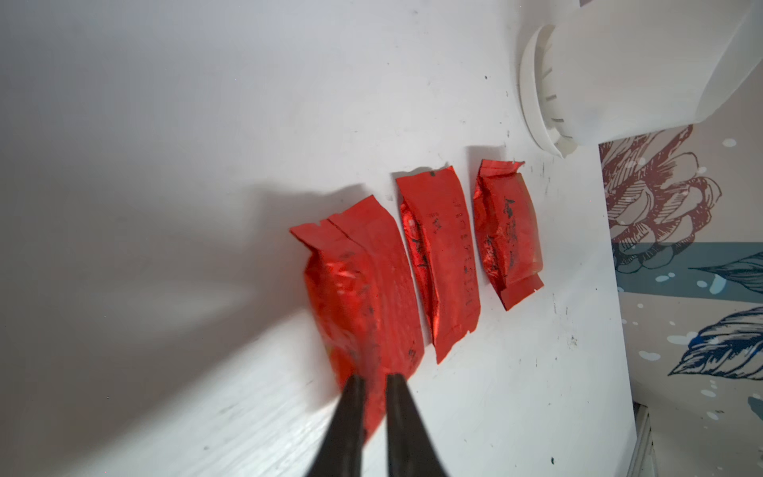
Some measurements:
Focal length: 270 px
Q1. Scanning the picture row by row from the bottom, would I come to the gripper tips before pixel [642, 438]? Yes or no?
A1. no

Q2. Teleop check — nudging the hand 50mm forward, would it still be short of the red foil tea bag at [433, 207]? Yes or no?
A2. yes

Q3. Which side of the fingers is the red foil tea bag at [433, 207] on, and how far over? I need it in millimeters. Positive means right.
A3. 33

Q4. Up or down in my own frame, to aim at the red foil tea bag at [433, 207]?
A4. up

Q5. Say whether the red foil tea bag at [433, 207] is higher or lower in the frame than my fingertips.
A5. higher

